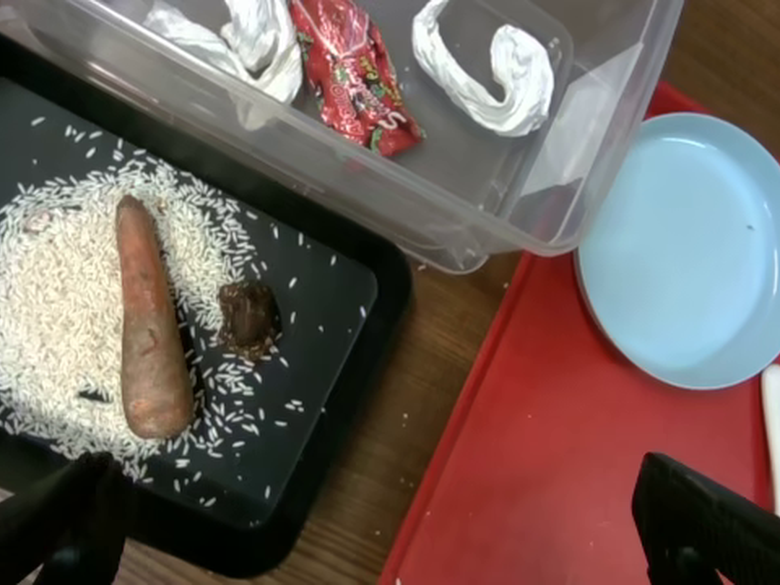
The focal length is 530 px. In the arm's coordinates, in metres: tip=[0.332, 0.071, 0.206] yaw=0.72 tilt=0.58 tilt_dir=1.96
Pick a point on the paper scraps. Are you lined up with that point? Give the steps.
Paper scraps: pixel (522, 85)
Spot straight below the gripper: (301, 386)
Error right in the image ≈ 0.124 m
Error up in the image ≈ 0.180 m
Image right, in the arm's axes = (cos(yaw), sin(yaw)) = (cos(0.72), sin(0.72)) = (0.752, 0.659)
Image up, in the arm's axes = (-sin(yaw), cos(yaw)) = (-0.659, 0.752)
Move = error right × image right + error up × image up = 0.124 × (0.752, 0.659) + 0.180 × (-0.659, 0.752) = (-0.025, 0.217) m
Target = tip + move = (0.332, 0.071) + (-0.025, 0.217) = (0.307, 0.288) m
Distance to move = √((-0.025)² + 0.217²) = 0.218 m
Lined up (within 0.02 m)? 0.218 ≥ 0.02, so no
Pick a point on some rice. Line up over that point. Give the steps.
Rice: pixel (41, 278)
Spot straight below the gripper: (301, 386)
Error right in the image ≈ -0.138 m
Error up in the image ≈ 0.058 m
Image right, in the arm's axes = (cos(yaw), sin(yaw)) = (cos(0.72), sin(0.72)) = (0.752, 0.659)
Image up, in the arm's axes = (-sin(yaw), cos(yaw)) = (-0.659, 0.752)
Move = error right × image right + error up × image up = -0.138 × (0.752, 0.659) + 0.058 × (-0.659, 0.752) = (-0.142, -0.047) m
Target = tip + move = (0.332, 0.071) + (-0.142, -0.047) = (0.190, 0.024) m
Distance to move = √((-0.142)² + (-0.047)²) = 0.150 m
Lined up to begin with (within 0.02 m)? 0.150 ≥ 0.02, so no
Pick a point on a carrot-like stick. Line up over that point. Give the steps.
Carrot-like stick: pixel (153, 351)
Spot straight below the gripper: (301, 386)
Error right in the image ≈ -0.076 m
Error up in the image ≈ 0.020 m
Image right, in the arm's axes = (cos(yaw), sin(yaw)) = (cos(0.72), sin(0.72)) = (0.752, 0.659)
Image up, in the arm's axes = (-sin(yaw), cos(yaw)) = (-0.659, 0.752)
Move = error right × image right + error up × image up = -0.076 × (0.752, 0.659) + 0.020 × (-0.659, 0.752) = (-0.070, -0.035) m
Target = tip + move = (0.332, 0.071) + (-0.070, -0.035) = (0.262, 0.036) m
Distance to move = √((-0.070)² + (-0.035)²) = 0.078 m
Lined up to begin with (within 0.02 m)? 0.078 ≥ 0.02, so no
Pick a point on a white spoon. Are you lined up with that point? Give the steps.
White spoon: pixel (777, 439)
Spot straight below the gripper: (301, 386)
Error right in the image ≈ 0.328 m
Error up in the image ≈ -0.038 m
Image right, in the arm's axes = (cos(yaw), sin(yaw)) = (cos(0.72), sin(0.72)) = (0.752, 0.659)
Image up, in the arm's axes = (-sin(yaw), cos(yaw)) = (-0.659, 0.752)
Move = error right × image right + error up × image up = 0.328 × (0.752, 0.659) + (-0.038) × (-0.659, 0.752) = (0.272, 0.188) m
Target = tip + move = (0.332, 0.071) + (0.272, 0.188) = (0.604, 0.259) m
Distance to move = √(0.272² + 0.188²) = 0.331 m
Lined up (within 0.02 m)? 0.331 ≥ 0.02, so no
